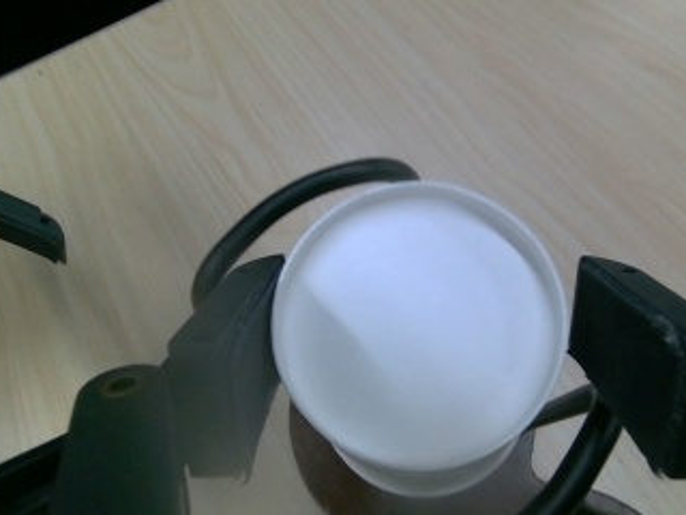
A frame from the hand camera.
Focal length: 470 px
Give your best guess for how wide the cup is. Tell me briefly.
The breadth of the cup is about 5.9 cm.
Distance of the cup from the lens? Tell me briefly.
The estimated depth of the cup from the camera is 9.3 cm.
